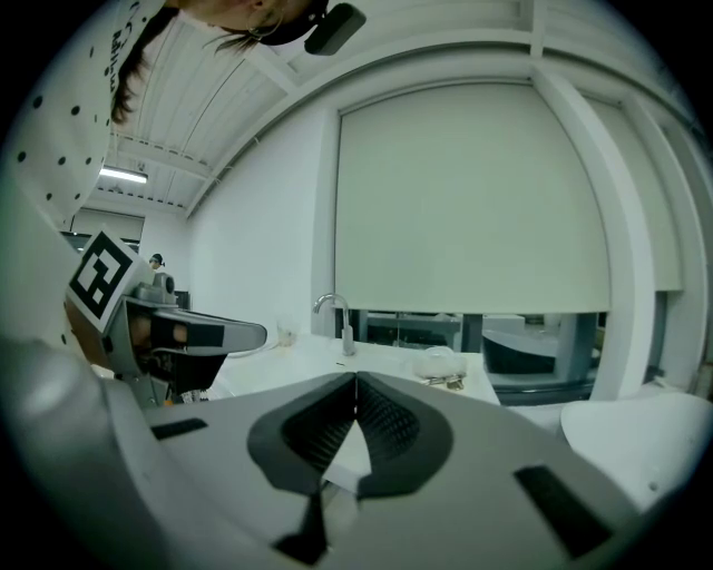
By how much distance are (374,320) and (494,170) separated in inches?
53.88

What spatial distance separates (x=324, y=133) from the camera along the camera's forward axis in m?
0.895

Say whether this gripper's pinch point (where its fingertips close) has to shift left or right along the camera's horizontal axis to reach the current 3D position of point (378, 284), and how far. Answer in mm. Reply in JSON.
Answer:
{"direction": "right", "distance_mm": 104}

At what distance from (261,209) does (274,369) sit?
1.114 m

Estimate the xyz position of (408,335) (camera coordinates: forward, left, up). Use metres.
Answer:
(1.348, -0.406, -0.415)

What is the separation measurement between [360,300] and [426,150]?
937 mm

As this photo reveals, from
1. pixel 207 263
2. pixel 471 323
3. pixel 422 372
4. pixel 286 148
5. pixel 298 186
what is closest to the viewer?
pixel 422 372

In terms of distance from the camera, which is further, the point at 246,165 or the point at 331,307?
the point at 246,165

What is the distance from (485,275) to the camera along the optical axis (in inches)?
25.73

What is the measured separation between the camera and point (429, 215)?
2.513 feet

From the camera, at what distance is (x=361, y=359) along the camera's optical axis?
635 mm

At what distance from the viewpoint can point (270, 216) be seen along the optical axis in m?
1.030

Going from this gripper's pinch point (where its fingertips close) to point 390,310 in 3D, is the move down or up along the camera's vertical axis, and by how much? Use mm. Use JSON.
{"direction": "down", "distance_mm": 70}

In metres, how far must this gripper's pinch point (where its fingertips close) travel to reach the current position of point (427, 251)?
0.777

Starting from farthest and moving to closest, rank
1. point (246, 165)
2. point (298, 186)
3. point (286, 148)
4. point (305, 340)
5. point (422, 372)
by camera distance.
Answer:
point (246, 165) → point (286, 148) → point (298, 186) → point (305, 340) → point (422, 372)

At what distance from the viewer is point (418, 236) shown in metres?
0.791

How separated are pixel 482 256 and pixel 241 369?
3.594 ft

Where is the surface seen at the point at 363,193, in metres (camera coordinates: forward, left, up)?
(0.929, -0.024, 0.558)

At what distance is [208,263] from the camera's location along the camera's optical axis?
5.114 feet

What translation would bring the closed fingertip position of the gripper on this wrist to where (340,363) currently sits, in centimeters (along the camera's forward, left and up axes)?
(51.8, 6.9, -25.1)

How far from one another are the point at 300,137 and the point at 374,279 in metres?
1.207

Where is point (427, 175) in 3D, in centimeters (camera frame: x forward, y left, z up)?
(76.6, -35.9, 59.2)

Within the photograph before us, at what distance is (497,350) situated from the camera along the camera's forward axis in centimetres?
108.8

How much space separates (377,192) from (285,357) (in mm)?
979

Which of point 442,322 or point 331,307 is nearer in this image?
point 331,307

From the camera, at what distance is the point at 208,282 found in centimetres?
153.0

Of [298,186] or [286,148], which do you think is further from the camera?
[286,148]
